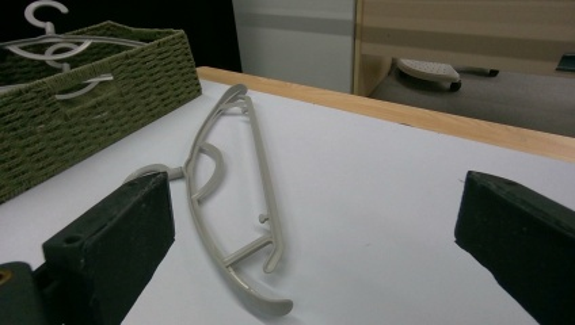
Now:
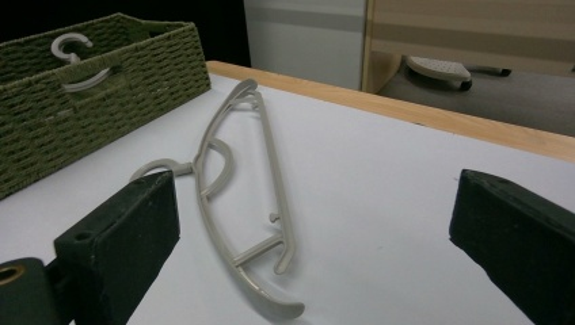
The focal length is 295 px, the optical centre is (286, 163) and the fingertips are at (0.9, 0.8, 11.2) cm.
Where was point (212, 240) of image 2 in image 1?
[202, 242]
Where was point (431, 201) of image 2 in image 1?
[418, 199]
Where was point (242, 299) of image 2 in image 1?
[232, 299]
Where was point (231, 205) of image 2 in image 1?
[221, 207]
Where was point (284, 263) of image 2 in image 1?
[273, 262]
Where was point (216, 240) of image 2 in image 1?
[206, 241]
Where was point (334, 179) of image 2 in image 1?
[323, 180]
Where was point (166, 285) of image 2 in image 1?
[157, 286]
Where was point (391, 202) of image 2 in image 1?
[379, 201]
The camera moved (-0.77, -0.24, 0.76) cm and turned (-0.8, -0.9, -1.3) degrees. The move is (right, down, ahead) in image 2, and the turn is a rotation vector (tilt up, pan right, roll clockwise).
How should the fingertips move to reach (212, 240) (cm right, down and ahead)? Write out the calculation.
Same point in image 1: (202, 242)
Lens distortion: small
Corrected for the turn = (202, 242) rotated by (0.8, 0.9, 1.3) degrees = (206, 235)
Parallax in x = 206 - 212 = -6 px, too small to triangulate
Depth by eye: about 28.5 cm
Right of the camera = (x - centre x) * depth / focal length = (212 - 286) * 28.5 / 295 = -7.1 cm
Down from the camera = (y - centre y) * depth / focal length = (240 - 163) * 28.5 / 295 = 7.4 cm
From the fingertips = (right, down, depth) - fingertips = (-7.1, 7.4, 28.5) - (0.9, 0.8, 11.2) = (-8.0, 6.6, 17.3) cm
Between the fingers? no
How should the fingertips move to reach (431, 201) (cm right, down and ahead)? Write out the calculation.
Same point in image 1: (418, 199)
Lens distortion: small, but the parallax is too slight for a reliable depth
Depth by eye: about 30.4 cm
Right of the camera: about 15.1 cm
Down from the camera: about 3.9 cm
From the fingertips = (right, down, depth) - fingertips = (15.1, 3.9, 30.4) - (0.9, 0.8, 11.2) = (14.2, 3.1, 19.2) cm
Between the fingers? no
